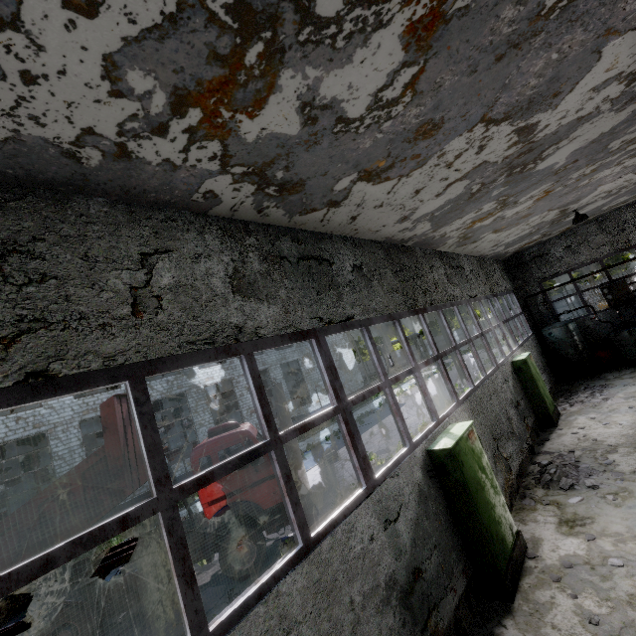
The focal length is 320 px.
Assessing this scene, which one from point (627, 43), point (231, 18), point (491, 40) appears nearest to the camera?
point (231, 18)

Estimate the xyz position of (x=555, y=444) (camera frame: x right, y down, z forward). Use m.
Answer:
(7.26, 3.88, 9.73)

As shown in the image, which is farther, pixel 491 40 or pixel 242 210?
pixel 242 210

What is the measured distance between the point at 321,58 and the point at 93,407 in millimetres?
26167

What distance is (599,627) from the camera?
14.0 feet

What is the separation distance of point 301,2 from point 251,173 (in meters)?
1.75

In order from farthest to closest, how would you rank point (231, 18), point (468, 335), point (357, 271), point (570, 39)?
point (468, 335) → point (357, 271) → point (570, 39) → point (231, 18)

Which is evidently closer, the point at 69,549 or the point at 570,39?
the point at 69,549

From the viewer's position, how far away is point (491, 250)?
45.9 feet

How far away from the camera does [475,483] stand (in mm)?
5664

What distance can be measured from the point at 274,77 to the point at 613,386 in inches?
653

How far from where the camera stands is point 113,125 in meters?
2.64

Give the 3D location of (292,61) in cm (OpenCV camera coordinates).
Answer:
(-21, -213, 264)

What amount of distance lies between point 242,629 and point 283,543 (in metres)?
7.99

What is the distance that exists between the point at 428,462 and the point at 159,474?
15.2 ft

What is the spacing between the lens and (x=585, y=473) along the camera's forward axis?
7.72 m

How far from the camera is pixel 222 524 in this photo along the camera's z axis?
9.04m

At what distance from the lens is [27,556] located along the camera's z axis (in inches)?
302

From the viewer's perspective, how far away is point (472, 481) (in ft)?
18.4

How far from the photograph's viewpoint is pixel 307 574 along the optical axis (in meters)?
3.41

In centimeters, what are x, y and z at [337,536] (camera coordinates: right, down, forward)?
(23, 264, 384)

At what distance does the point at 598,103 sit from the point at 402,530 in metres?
7.24

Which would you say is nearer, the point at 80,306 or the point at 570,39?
the point at 80,306
